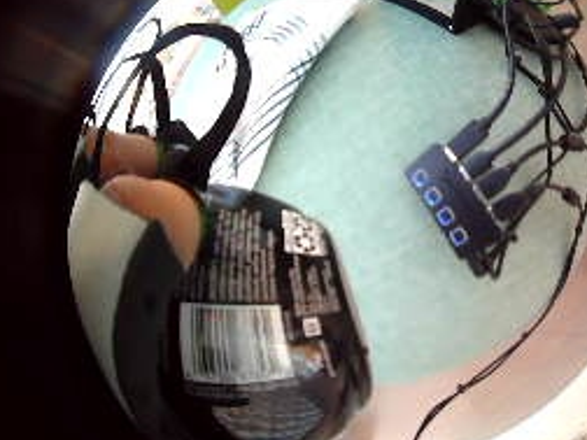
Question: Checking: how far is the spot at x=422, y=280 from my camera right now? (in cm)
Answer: 14.9 centimeters

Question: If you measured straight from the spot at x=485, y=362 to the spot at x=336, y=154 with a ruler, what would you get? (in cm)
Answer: 33.4 centimeters

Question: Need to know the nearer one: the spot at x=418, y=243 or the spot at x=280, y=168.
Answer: the spot at x=418, y=243

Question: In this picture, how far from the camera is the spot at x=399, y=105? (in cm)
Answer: 12.9 centimeters

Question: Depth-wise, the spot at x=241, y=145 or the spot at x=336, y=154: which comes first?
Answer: the spot at x=336, y=154

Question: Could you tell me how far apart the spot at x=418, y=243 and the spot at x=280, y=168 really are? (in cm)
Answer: 16.7 centimeters

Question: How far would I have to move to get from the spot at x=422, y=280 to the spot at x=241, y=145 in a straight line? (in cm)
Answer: 24.6 centimeters

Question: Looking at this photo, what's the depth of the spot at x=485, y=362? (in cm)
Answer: 11.1 centimeters

